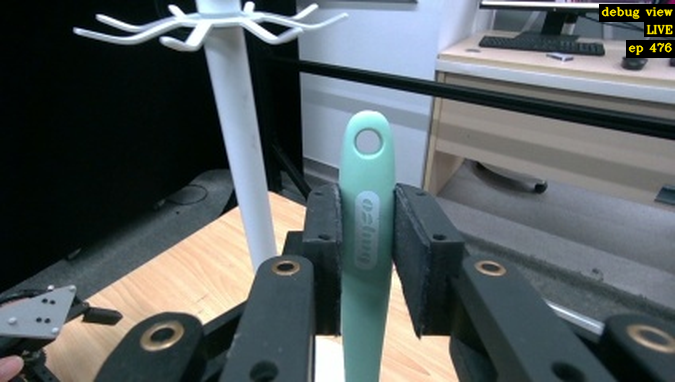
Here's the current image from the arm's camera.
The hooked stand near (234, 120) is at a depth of 17 centimeters.
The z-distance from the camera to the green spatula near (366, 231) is 10 centimeters.
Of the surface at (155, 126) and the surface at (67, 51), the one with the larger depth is the surface at (155, 126).
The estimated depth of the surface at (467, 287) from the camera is 7 centimeters.
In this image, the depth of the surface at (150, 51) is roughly 132 centimeters.
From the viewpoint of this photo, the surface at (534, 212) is 165 centimeters away.
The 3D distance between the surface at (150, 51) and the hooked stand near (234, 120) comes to 141 centimeters.
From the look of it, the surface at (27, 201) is 114 centimeters from the camera.
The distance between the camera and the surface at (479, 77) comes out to 122 centimeters.
